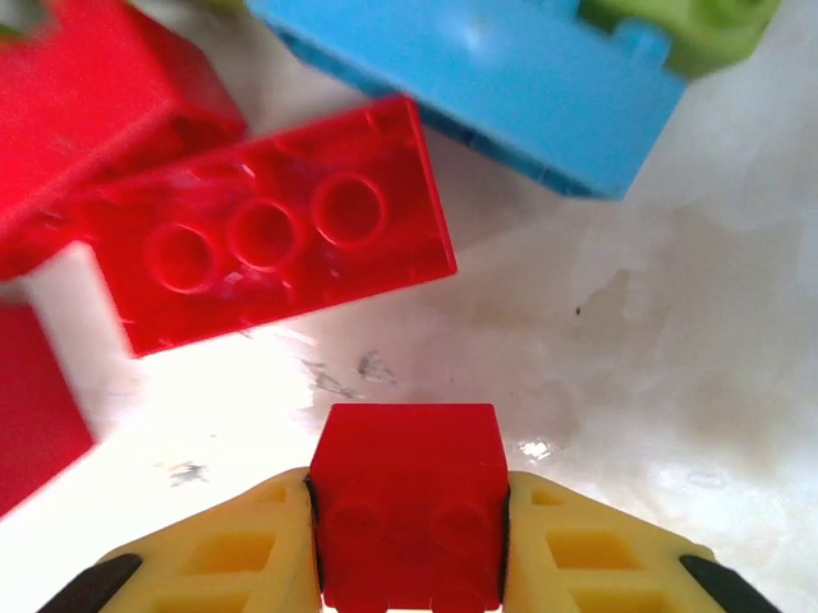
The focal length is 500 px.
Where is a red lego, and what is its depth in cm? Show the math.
Pixel: (320, 216)
Edge pixels: (104, 276), (433, 182)
Size in the image = sqrt((433 - 104)^2 + (276 - 182)^2) = 342 px
True size ≈ 6.3 cm
Distance from the camera = focal length * true size / size in the image = 500 * 6.3 / 342 = 9.2 cm
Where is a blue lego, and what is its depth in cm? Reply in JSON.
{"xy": [560, 98], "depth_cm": 7.4}
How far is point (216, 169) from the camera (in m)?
0.088
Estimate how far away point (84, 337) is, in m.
0.118
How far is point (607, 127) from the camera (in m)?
0.074
